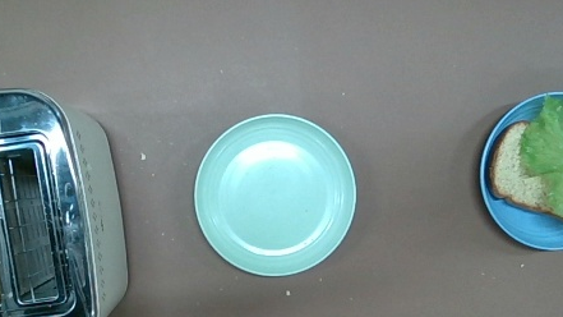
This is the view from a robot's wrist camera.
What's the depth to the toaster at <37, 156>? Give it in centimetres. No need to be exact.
~44 centimetres
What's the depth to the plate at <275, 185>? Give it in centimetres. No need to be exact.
~62 centimetres
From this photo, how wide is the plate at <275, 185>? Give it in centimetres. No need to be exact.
~20 centimetres
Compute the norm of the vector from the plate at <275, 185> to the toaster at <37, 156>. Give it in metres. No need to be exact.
~0.29 metres
